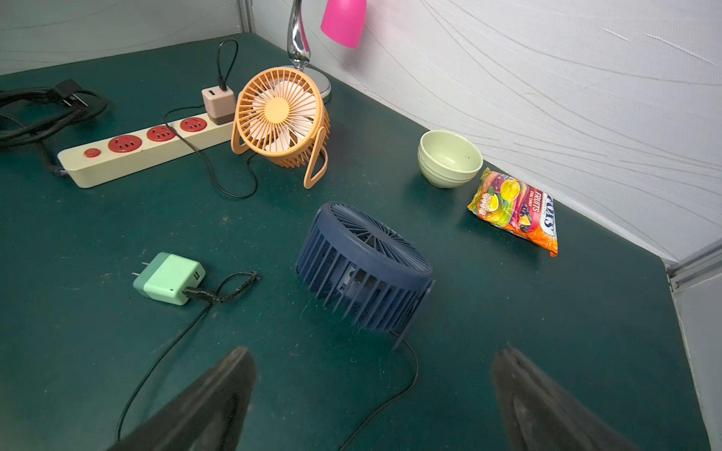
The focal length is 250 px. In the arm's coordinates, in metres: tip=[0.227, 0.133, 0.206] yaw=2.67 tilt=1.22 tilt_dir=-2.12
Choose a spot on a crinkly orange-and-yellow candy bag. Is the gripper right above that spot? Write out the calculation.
Crinkly orange-and-yellow candy bag: pixel (515, 212)
Going straight down, the gripper lands at: (331, 431)
Gap right in the picture: about 0.276 m
Gap up in the picture: about 0.275 m
Picture right, in the arm's axes = (cos(yaw), sin(yaw)) = (cos(2.67), sin(2.67)) = (-0.891, 0.454)
Picture up, in the arm's axes = (-sin(yaw), cos(yaw)) = (-0.454, -0.891)
Move = gap right * picture right + gap up * picture up = 0.276 * (-0.891, 0.454) + 0.275 * (-0.454, -0.891) = (-0.371, -0.120) m
Target = tip + move = (0.227, 0.133) + (-0.371, -0.120) = (-0.144, 0.013) m
Distance to move = sqrt((-0.371)^2 + (-0.120)^2) = 0.390 m
Lined up (within 0.02 m)? 0.390 >= 0.02, so no
